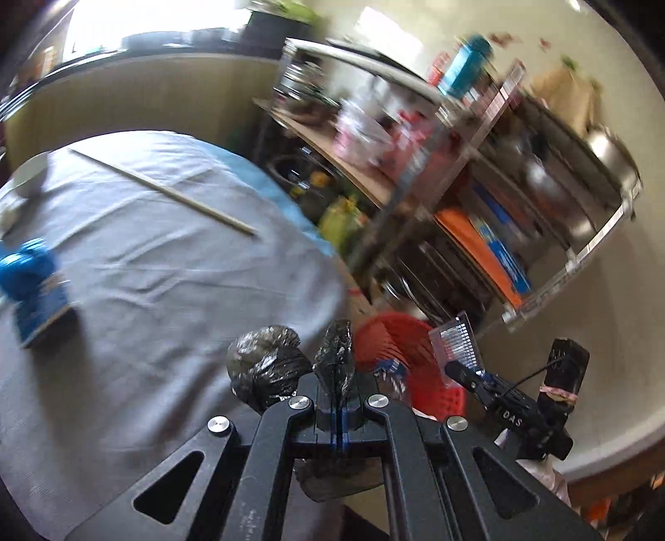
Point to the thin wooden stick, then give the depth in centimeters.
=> (166,192), 32.0 centimeters
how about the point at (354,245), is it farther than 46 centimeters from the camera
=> Yes
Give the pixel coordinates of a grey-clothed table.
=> (166,291)
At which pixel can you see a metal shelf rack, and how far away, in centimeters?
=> (457,172), 46.1 centimeters
